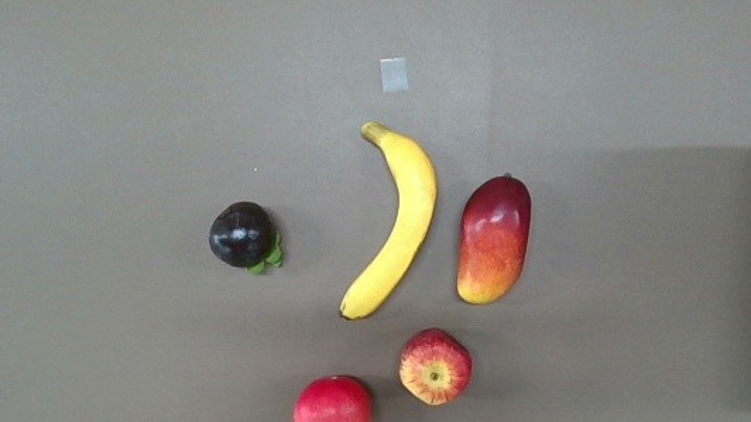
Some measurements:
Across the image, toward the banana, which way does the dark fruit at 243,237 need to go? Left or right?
right
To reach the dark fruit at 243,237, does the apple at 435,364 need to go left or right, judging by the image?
left
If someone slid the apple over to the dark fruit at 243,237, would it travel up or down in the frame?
up
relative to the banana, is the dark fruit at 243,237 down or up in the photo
down
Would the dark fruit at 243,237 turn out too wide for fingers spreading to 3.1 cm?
Yes.
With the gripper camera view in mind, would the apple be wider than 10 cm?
No.
